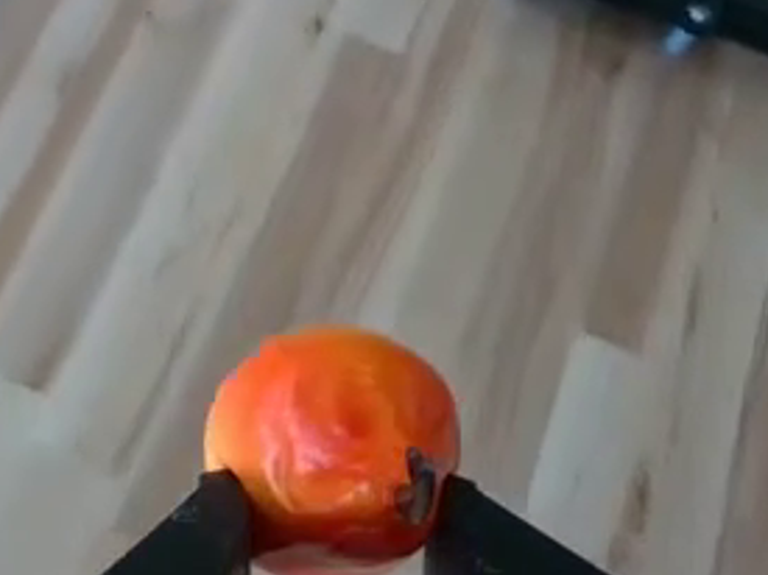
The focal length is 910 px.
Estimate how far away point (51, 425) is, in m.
0.414
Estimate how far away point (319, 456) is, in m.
0.099
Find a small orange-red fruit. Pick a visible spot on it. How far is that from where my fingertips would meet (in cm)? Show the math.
Where the fingertips would meet: pixel (349, 534), depth ≈ 11.0 cm
Small orange-red fruit: pixel (333, 450), depth ≈ 9.9 cm
Ahead = object depth − fingertip depth = 9.9 − 11.0 = -1.1 cm
Right of the fingertips ≈ -0.3 cm
Down from the fingertips ≈ -1.1 cm
Straight-line distance = √(ahead² + right² + down²) = √((-1.1)² + (-0.3)² + (-1.1)²) = 1.6 cm
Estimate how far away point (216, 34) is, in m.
0.480
